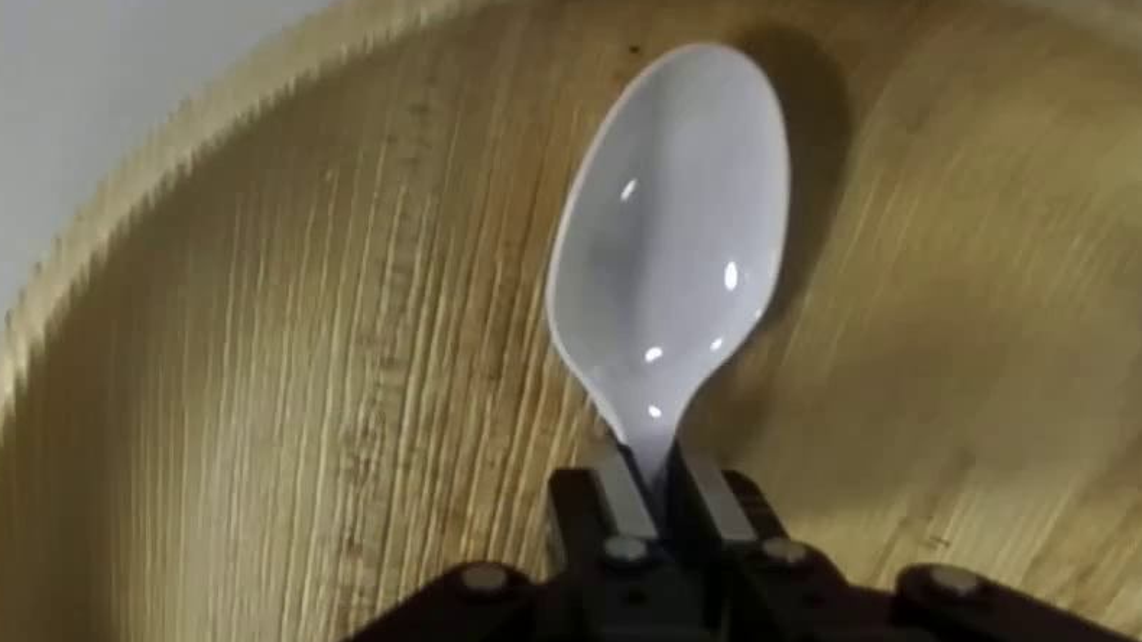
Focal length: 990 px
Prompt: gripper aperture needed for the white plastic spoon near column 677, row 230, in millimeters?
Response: 36

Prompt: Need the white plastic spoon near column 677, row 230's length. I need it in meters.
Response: 0.056

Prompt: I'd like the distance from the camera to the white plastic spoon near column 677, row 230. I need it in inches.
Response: 6.1

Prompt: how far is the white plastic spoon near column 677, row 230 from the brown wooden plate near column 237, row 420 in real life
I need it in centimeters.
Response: 8.1

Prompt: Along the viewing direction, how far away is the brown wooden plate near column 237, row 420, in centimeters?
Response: 17.2

